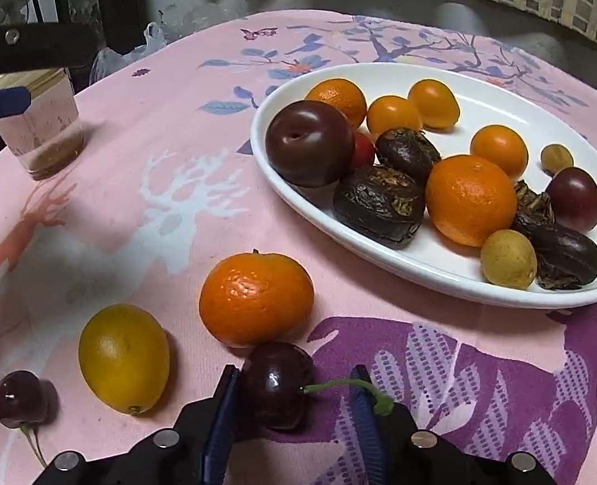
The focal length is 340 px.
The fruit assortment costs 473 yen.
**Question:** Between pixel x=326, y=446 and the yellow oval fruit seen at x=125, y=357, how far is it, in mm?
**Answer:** 77 millimeters

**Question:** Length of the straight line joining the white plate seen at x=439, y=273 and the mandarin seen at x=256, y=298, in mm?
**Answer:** 62 millimeters

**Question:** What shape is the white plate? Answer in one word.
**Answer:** Oval

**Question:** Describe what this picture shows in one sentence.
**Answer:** A gripper is around a dark cherry on a pink patterned tablecloth, with other fruit nearby and a white plate of assorted fruit behind.

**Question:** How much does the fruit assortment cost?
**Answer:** 473 yen

